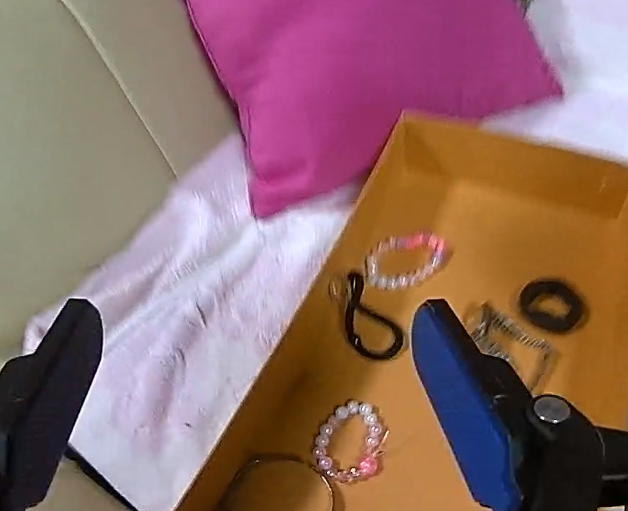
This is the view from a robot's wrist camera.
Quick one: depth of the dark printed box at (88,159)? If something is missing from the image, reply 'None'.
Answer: None
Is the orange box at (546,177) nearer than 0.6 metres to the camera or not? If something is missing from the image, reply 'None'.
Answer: yes
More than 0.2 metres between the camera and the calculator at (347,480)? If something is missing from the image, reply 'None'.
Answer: None
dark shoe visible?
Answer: no
